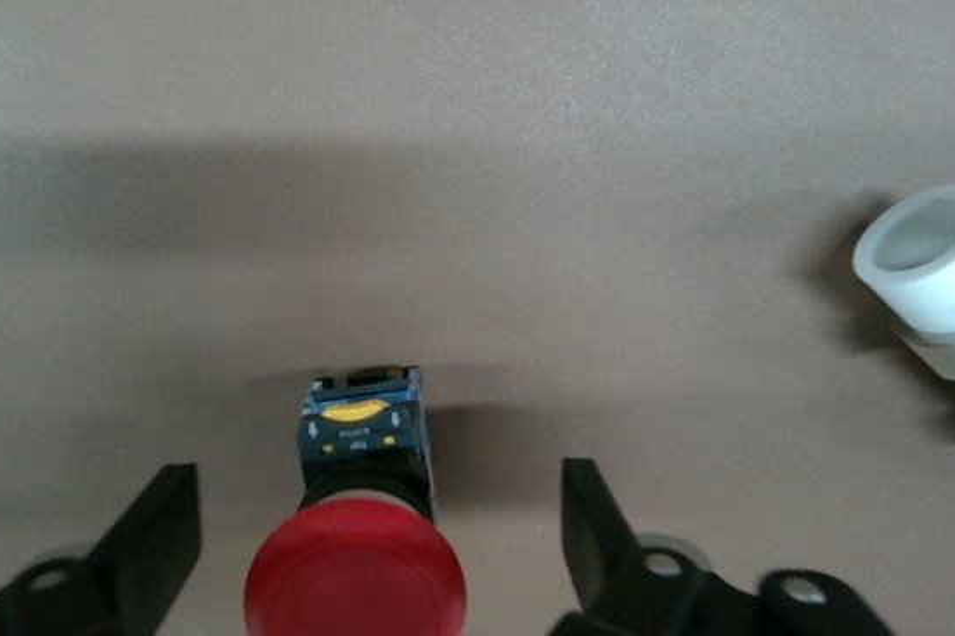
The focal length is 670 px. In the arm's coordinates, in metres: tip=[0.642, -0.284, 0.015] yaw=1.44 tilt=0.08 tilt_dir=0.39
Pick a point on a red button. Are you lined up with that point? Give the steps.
Red button: pixel (357, 586)
Spot straight below the gripper: (382, 481)
Offset right in the picture ~ -0.003 m
Offset up in the picture ~ 0.009 m (measured parallel to the ground, though from here the point appears below the landing spot)
Picture right, in the arm's axes = (cos(yaw), sin(yaw)) = (cos(1.44), sin(1.44)) = (0.130, 0.991)
Picture up, in the arm's axes = (-sin(yaw), cos(yaw)) = (-0.991, 0.130)
Move = offset right * picture right + offset up * picture up = -0.003 * (0.130, 0.991) + 0.009 * (-0.991, 0.130) = (-0.009, -0.002) m
Goal = tip + move = (0.642, -0.284) + (-0.009, -0.002) = (0.633, -0.286) m
Distance to move = sqrt((-0.009)**2 + (-0.002)**2) = 0.009 m
Lined up (within 0.02 m)? 0.009 < 0.02, so yes
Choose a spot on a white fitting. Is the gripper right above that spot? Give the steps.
White fitting: pixel (921, 264)
Spot straight below the gripper: (382, 481)
Offset right in the picture ~ 0.130 m
Offset up in the picture ~ 0.051 m
Picture right, in the arm's axes = (cos(yaw), sin(yaw)) = (cos(1.44), sin(1.44)) = (0.130, 0.991)
Picture up, in the arm's axes = (-sin(yaw), cos(yaw)) = (-0.991, 0.130)
Move = offset right * picture right + offset up * picture up = 0.130 * (0.130, 0.991) + 0.051 * (-0.991, 0.130) = (-0.034, 0.135) m
Goal = tip + move = (0.642, -0.284) + (-0.034, 0.135) = (0.608, -0.149) m
Distance to move = sqrt((-0.034)**2 + 0.135**2) = 0.139 m
Lined up (within 0.02 m)? 0.139 >= 0.02, so no
